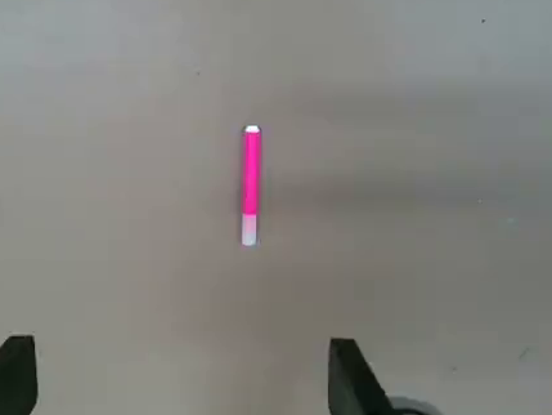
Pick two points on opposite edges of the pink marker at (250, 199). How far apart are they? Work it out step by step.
Actual size ≈ 13.4 cm
Edges: (249, 245), (252, 125)
Size in the image = √((252 − 249)² + (245 − 125)²) = 120 px
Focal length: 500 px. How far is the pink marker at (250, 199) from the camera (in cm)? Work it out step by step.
Depth = focal length × actual size / size in the image = 500 × 13.4 / 120 = 55.8 cm
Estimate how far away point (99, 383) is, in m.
0.612
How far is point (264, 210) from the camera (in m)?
0.560
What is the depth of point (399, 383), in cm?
61.2
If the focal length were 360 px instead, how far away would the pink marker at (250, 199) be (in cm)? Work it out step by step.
Depth = focal length × actual size / size in the image = 360 × 13.4 / 120 = 40.2 cm
